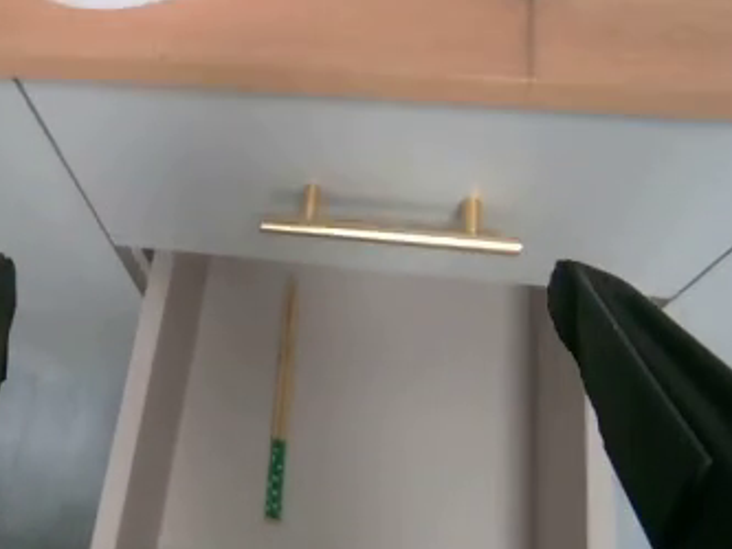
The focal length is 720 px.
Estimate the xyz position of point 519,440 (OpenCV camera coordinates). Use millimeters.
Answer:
(130, 145, 652)

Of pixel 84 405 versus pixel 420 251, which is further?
pixel 84 405

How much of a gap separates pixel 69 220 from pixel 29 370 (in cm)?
60.7

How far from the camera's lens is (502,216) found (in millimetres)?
445

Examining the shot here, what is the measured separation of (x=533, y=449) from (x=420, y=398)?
4.01 inches

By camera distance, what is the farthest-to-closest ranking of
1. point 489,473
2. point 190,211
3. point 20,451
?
point 20,451
point 489,473
point 190,211

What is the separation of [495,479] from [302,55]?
45.3cm

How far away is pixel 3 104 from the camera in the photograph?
354 mm

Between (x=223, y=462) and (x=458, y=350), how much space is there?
236mm

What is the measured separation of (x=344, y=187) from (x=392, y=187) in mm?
28

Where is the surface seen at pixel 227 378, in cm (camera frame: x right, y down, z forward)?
(-13.0, 9.8, 65.9)

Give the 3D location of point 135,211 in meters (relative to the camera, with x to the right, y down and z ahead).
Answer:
(-0.155, -0.043, 0.465)

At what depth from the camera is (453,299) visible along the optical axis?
2.242 feet

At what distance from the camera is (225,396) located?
2.143 feet

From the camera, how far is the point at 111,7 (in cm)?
30.7

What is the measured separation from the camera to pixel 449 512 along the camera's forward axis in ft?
2.070

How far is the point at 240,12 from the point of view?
0.311 m

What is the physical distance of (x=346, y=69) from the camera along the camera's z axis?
0.305m

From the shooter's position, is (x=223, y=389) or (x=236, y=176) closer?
(x=236, y=176)

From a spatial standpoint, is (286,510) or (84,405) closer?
(286,510)

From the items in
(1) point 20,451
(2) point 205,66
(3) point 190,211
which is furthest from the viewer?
(1) point 20,451

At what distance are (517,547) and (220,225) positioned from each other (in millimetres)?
375

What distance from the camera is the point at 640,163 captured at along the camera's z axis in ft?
1.266
